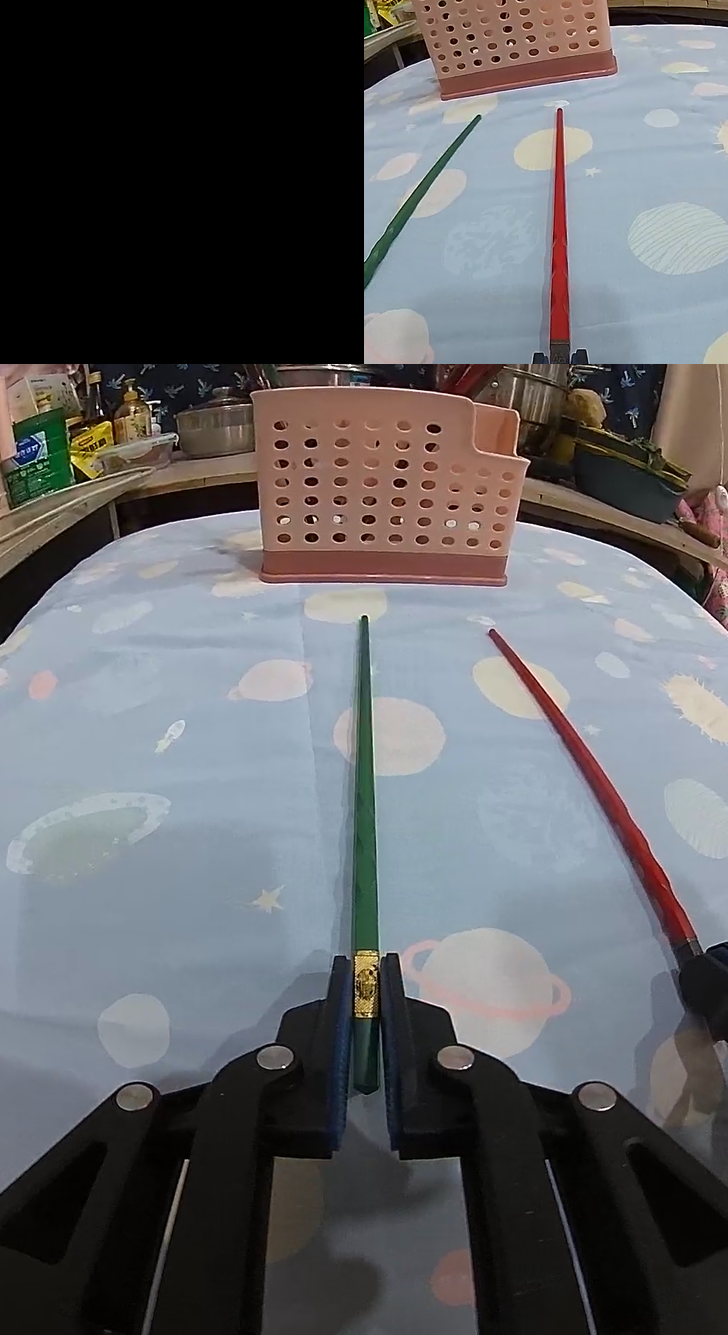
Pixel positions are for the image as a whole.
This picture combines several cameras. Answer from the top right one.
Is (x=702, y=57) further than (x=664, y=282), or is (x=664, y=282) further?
(x=702, y=57)

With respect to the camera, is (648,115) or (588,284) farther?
(648,115)

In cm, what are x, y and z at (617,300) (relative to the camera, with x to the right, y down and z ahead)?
(2.9, 4.7, 14.0)

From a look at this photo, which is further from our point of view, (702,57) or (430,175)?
(702,57)

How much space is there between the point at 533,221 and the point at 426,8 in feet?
0.90

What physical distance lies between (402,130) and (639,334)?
0.984 ft

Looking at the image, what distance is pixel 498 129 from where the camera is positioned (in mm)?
289

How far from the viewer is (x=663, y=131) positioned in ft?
0.79

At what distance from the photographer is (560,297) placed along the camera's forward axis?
0.14m

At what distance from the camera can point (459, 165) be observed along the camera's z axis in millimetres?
255

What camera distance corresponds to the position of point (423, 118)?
0.35 meters

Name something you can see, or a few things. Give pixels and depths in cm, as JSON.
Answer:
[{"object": "red chopstick", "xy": [559, 255], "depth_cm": 15.9}]

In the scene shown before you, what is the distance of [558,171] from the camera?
21.7cm

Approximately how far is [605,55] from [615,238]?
0.24 m

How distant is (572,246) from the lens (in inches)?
6.67

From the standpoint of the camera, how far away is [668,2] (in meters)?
0.60

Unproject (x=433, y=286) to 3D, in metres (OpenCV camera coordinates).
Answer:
(-0.055, 0.048, 0.166)

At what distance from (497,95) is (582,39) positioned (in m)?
0.10
